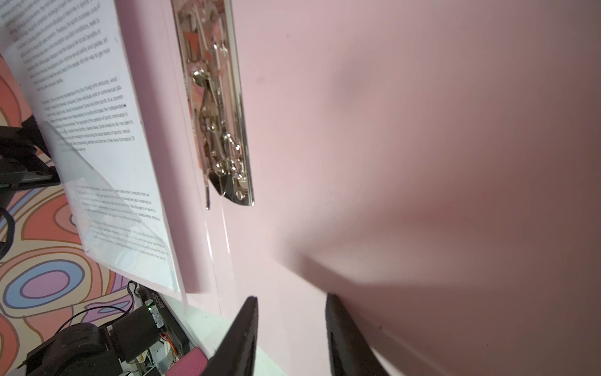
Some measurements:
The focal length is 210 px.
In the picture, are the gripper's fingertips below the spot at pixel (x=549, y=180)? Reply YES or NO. YES.
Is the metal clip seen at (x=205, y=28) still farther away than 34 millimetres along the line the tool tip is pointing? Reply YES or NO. YES
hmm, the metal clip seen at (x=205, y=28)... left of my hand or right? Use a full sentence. The lateral correction needed for the metal clip seen at (x=205, y=28) is to the left.
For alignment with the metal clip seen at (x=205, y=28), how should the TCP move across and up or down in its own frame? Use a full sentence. It's 34 millimetres to the left and 104 millimetres up in the gripper's frame.
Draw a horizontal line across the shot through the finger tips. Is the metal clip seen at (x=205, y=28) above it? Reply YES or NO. YES.
